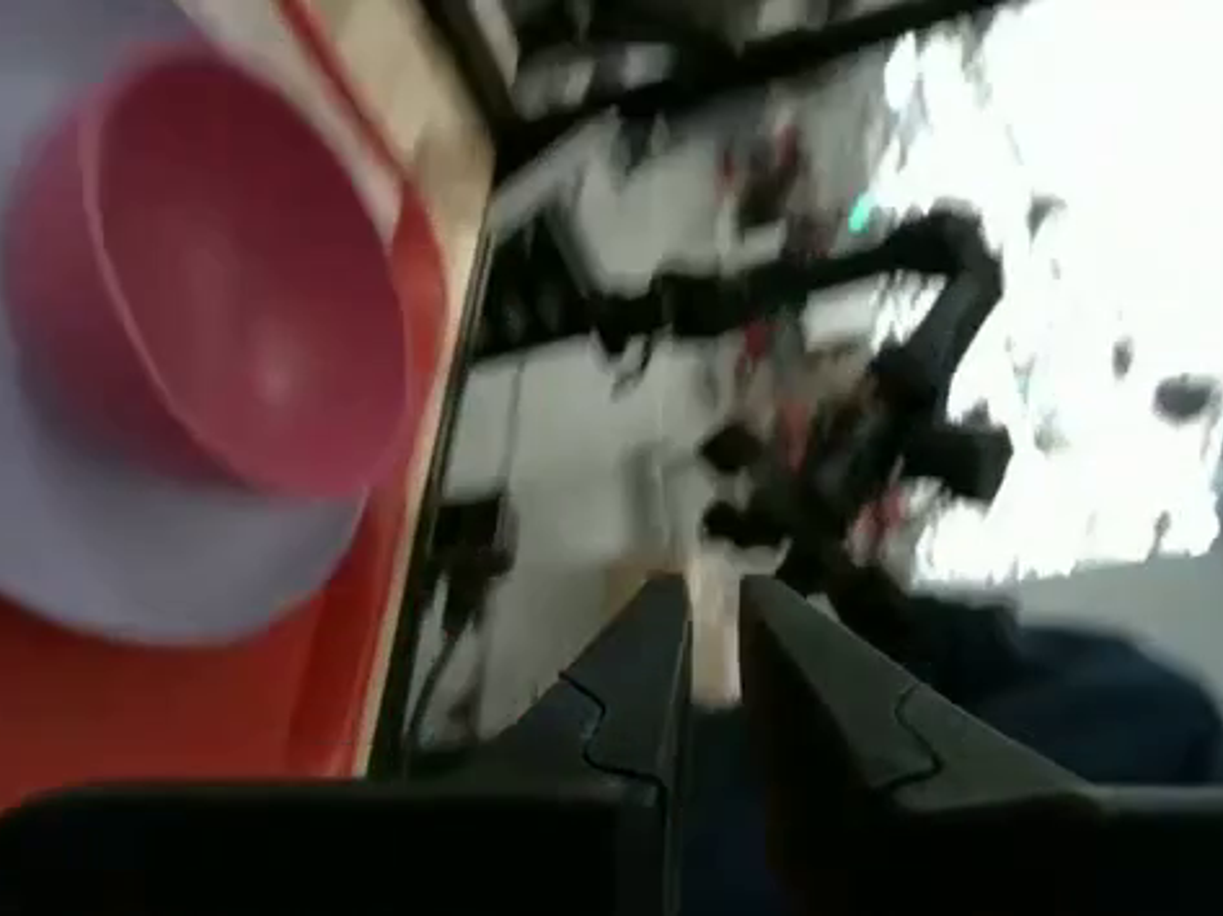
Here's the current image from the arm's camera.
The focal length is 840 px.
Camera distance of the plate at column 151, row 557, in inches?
Around 11.8 inches
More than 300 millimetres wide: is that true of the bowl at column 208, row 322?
No
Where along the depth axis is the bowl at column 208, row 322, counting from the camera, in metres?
Around 0.329 metres
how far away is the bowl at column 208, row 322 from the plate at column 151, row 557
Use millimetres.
Around 95 millimetres
